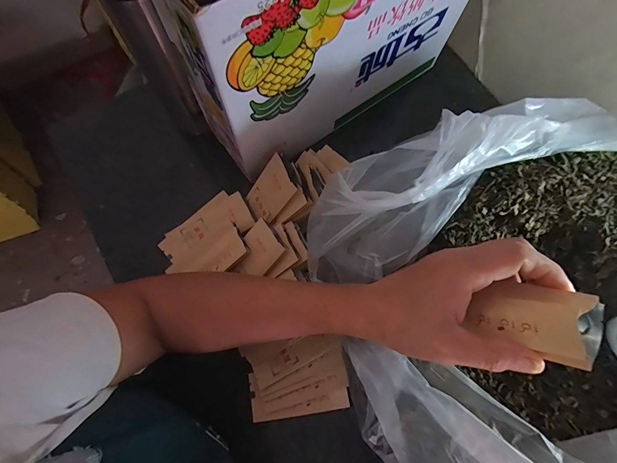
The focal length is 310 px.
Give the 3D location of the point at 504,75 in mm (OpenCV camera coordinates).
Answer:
(287, -227, 458)

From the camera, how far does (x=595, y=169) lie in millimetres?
279

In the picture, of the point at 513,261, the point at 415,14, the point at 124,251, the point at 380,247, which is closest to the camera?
the point at 513,261

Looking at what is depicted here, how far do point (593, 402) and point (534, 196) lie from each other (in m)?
0.17

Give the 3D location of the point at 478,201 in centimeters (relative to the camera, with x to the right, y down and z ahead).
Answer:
(14.2, -2.5, 26.1)

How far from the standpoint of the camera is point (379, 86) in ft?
1.41

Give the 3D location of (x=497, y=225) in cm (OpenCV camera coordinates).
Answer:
(16.2, -0.5, 26.9)

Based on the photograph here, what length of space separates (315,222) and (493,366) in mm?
186

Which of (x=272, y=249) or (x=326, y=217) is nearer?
(x=326, y=217)

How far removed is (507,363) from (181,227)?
369 millimetres

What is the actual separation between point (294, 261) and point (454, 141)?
0.19m

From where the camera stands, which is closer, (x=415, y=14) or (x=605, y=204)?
(x=605, y=204)

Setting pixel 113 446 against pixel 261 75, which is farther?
pixel 261 75

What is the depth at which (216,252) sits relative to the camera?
1.230 feet

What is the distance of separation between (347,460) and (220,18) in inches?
16.69

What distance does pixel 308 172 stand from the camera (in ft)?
1.15

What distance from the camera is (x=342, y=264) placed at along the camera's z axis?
0.31m

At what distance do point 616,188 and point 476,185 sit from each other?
0.12 meters

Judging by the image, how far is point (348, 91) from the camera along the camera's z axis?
389 mm

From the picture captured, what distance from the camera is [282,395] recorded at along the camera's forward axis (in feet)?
1.15

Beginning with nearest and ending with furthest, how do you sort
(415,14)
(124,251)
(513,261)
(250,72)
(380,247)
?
1. (513,261)
2. (250,72)
3. (380,247)
4. (415,14)
5. (124,251)

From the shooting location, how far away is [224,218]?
40.3 cm

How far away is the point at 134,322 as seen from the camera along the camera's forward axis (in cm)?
28.6
